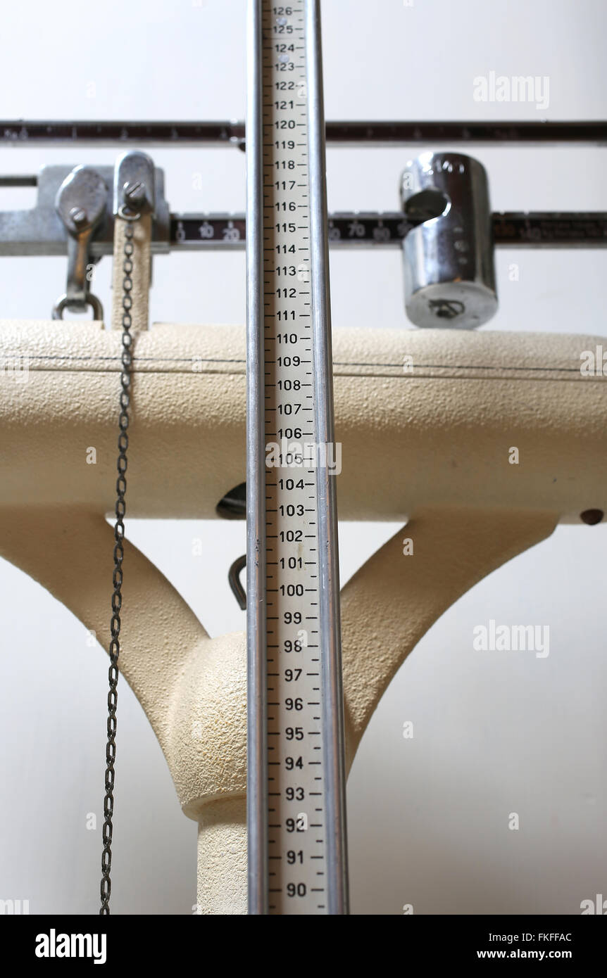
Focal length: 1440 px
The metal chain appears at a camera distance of 58 cm.
